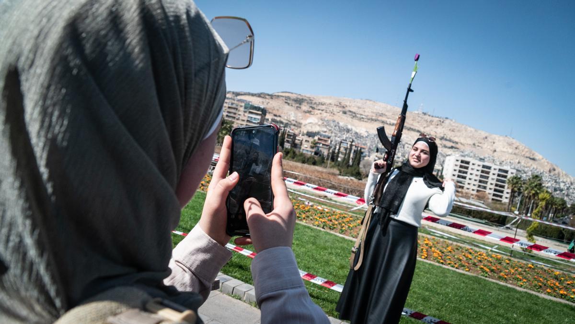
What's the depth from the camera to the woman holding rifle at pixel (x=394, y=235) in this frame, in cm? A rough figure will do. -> 239
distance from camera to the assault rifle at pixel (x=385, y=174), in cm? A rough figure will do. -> 263
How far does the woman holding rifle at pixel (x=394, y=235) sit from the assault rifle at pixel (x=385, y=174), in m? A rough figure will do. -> 0.39
